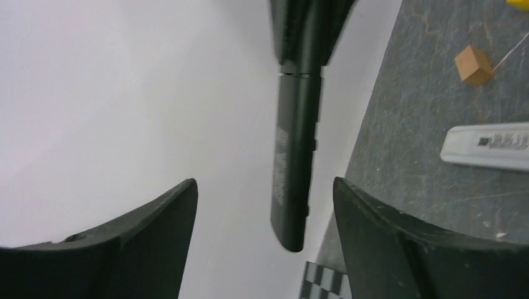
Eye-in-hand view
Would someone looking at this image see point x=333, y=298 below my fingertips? Yes.
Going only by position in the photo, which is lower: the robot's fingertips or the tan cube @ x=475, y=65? The robot's fingertips.
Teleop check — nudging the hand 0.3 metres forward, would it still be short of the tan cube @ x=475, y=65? No.
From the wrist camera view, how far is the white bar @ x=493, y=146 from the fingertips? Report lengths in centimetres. Around 28.0 centimetres.
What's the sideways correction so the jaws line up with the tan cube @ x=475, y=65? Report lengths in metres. Right 0.268 metres.
